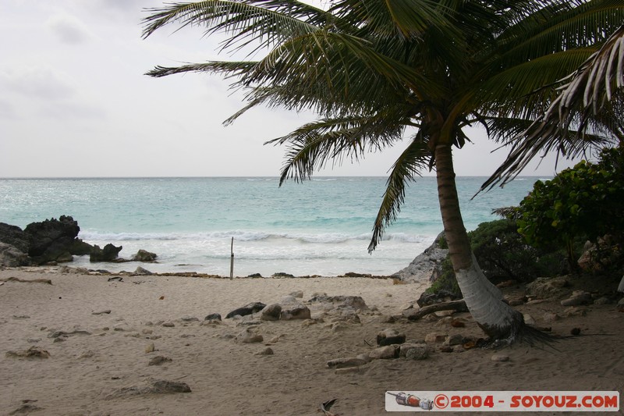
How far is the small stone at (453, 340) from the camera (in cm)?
562.9
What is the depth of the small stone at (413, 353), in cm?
520.3
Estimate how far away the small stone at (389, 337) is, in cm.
596.9
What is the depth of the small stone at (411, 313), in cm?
748.2
